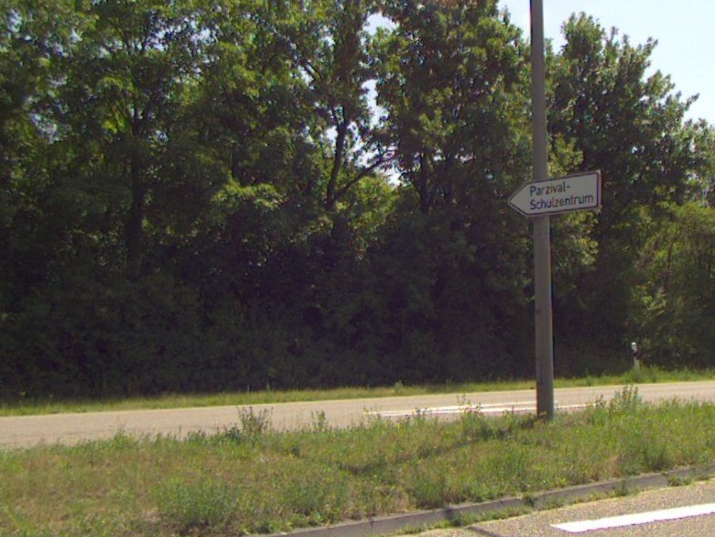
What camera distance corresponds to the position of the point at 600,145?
115 feet

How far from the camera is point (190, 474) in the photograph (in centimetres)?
713

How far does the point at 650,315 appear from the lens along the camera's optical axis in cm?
3460

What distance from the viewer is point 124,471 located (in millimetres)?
7323

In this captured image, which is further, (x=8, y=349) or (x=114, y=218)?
(x=114, y=218)

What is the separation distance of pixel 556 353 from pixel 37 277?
17538mm

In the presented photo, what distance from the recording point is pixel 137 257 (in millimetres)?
25975

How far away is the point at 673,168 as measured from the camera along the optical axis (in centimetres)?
3394

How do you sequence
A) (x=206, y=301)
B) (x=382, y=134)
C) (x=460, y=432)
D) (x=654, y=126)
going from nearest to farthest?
(x=460, y=432) → (x=206, y=301) → (x=382, y=134) → (x=654, y=126)

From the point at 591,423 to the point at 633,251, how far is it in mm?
28078

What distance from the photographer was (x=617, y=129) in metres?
33.7

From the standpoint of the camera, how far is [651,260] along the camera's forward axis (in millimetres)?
35787

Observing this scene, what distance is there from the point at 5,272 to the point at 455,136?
1302cm

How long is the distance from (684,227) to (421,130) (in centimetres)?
1656

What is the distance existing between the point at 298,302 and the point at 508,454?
19930mm

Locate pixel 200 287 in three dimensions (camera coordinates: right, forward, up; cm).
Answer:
(-444, 2542, -52)

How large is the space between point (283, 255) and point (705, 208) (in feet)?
62.0

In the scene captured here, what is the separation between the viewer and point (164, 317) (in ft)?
78.7

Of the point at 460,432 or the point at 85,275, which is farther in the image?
the point at 85,275

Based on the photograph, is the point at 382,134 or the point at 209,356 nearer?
the point at 209,356

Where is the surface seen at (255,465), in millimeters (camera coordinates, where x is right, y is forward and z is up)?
(-886, 7717, -1633)

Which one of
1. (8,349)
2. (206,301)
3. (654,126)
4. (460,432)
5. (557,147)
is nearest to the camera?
(460,432)

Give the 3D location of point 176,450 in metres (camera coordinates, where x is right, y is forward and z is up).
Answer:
(-1.73, 8.49, -1.67)
